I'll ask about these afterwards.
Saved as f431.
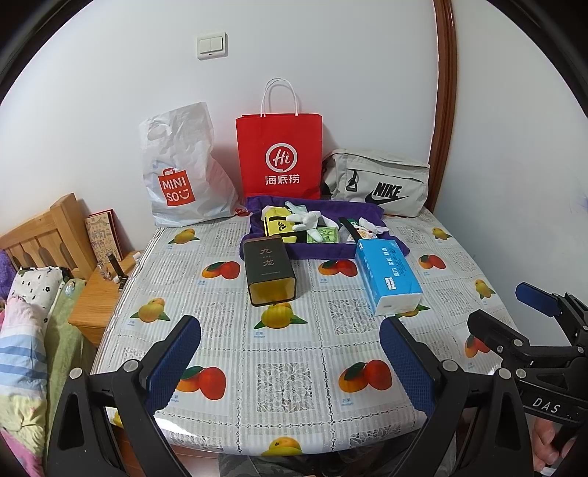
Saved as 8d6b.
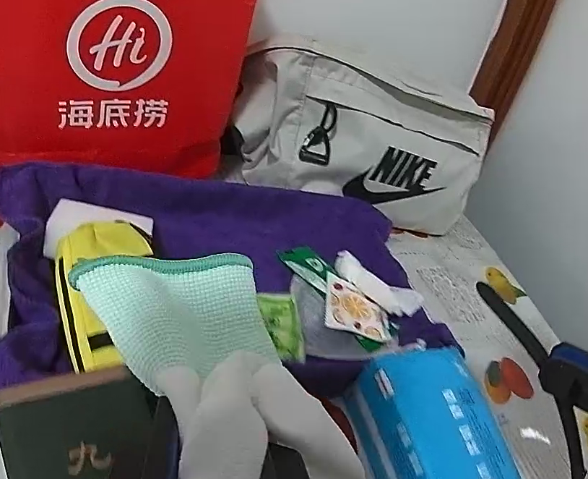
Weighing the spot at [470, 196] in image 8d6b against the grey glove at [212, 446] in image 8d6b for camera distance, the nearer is the grey glove at [212, 446] in image 8d6b.
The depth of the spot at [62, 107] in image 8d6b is 32.7 cm.
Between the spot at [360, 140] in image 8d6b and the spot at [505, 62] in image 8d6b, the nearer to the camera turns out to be the spot at [360, 140] in image 8d6b.
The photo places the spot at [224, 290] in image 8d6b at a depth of 16.2 cm.
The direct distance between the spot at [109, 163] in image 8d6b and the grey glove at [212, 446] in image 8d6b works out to 35.1 cm.
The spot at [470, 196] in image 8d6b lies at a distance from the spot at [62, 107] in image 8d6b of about 70.7 cm.
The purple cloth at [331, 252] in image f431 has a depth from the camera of 48.2 cm.
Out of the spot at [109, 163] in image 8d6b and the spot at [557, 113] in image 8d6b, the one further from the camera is the spot at [557, 113] in image 8d6b.
